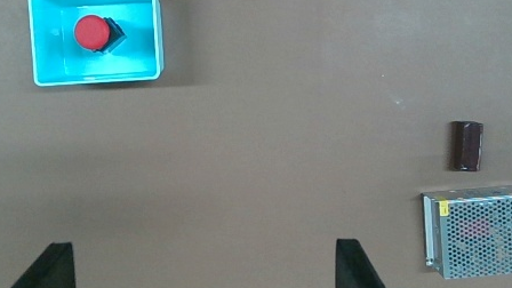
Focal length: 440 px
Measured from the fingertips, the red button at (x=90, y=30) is 370 mm away.
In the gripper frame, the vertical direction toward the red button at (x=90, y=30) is up.
